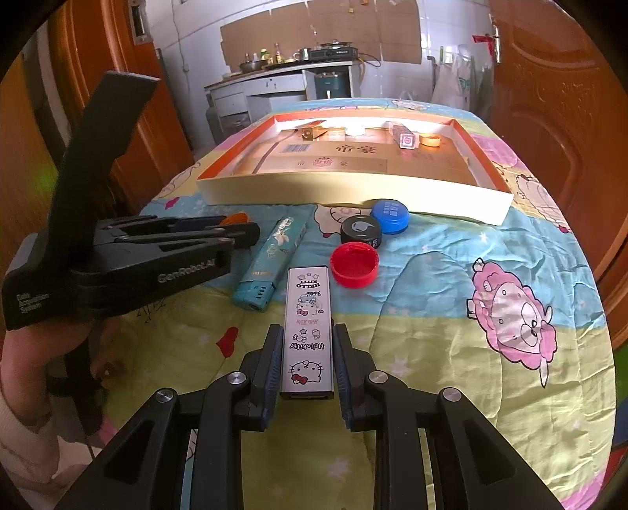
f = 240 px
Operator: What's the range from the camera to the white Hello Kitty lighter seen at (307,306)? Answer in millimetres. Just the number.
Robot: 130
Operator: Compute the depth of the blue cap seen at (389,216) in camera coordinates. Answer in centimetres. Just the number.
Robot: 16.7
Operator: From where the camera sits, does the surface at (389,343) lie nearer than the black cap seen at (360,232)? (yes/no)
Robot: yes
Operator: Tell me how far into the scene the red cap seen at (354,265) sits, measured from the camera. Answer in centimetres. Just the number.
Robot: 15.1
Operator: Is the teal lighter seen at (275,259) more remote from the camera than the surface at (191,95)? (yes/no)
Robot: no
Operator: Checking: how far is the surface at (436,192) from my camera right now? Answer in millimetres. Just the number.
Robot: 163
